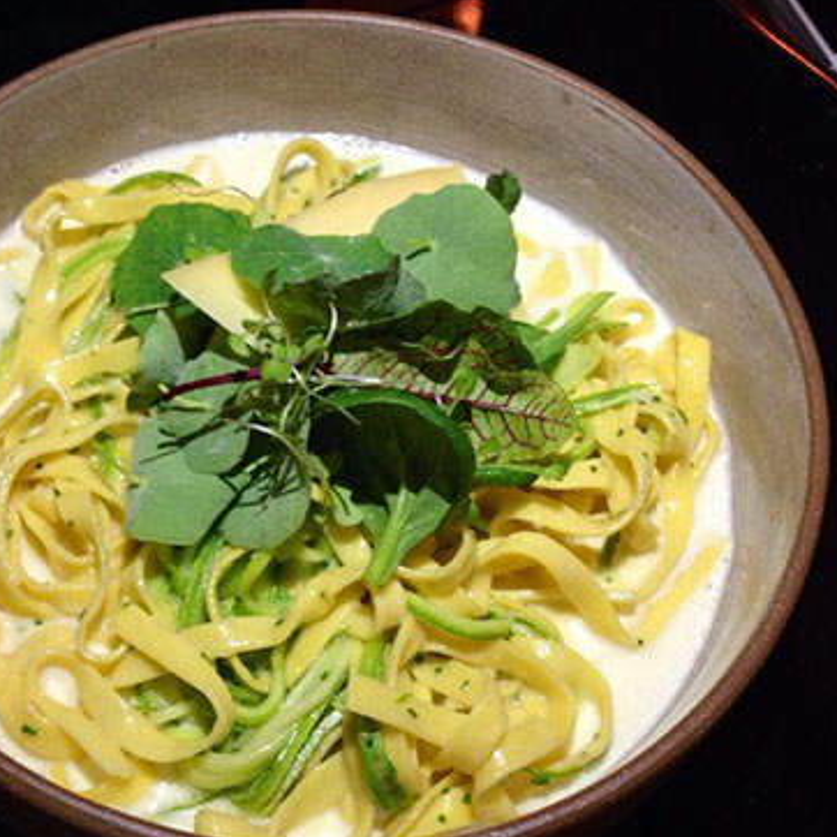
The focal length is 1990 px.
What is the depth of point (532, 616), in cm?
43.4
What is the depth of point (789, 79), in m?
0.606
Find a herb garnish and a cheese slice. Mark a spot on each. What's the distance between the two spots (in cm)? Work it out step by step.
Herb garnish: pixel (345, 378), depth ≈ 40.9 cm
Cheese slice: pixel (310, 223), depth ≈ 44.2 cm
Gap in the image plane ≈ 3.6 cm
Depth gap = 44.2 - 40.9 = 3.3 cm
Distance = √(gap in the image plane² + depth gap²) = √(3.6² + 3.3²) = 4.9 cm
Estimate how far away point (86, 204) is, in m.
0.480
